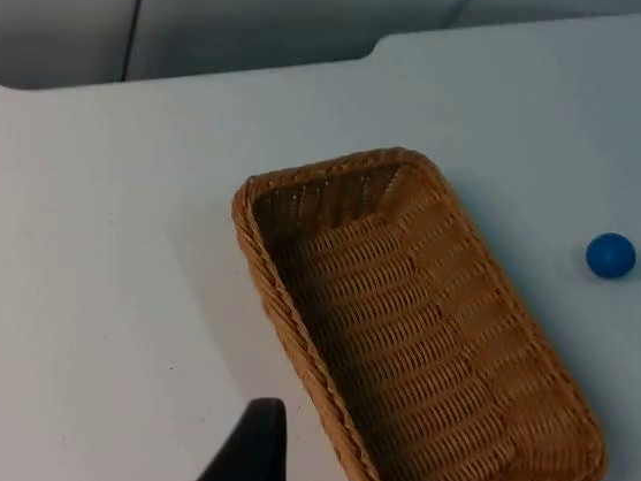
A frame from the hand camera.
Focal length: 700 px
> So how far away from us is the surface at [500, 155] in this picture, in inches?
around 29 inches
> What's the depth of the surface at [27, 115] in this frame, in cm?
around 56 centimeters
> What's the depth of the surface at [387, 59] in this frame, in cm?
around 75 centimeters
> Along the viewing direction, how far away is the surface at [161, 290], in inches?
around 20 inches
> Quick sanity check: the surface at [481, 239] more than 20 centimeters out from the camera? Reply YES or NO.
YES
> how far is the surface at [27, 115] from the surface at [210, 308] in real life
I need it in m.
around 0.22 meters
